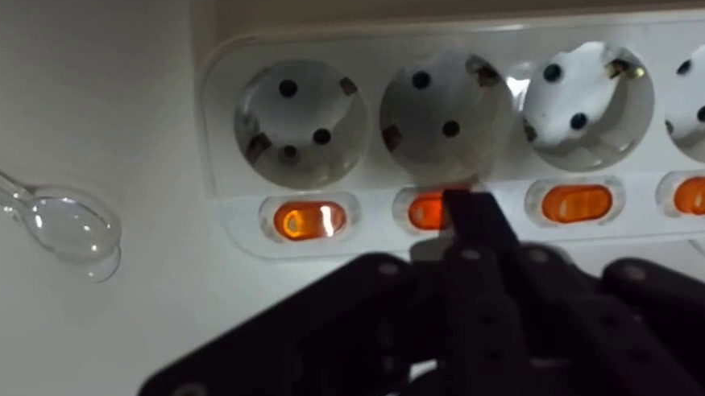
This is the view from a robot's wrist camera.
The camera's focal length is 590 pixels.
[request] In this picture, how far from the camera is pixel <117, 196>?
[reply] It's 0.216 meters away.
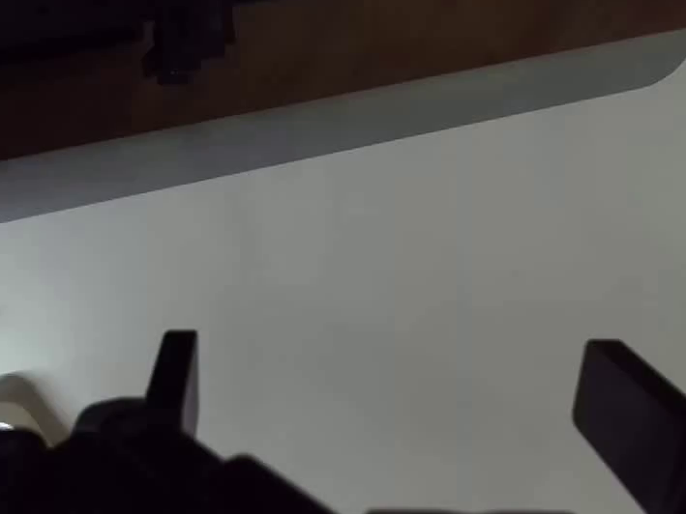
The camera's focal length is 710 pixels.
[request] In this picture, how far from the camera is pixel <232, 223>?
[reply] It's 0.453 meters away.
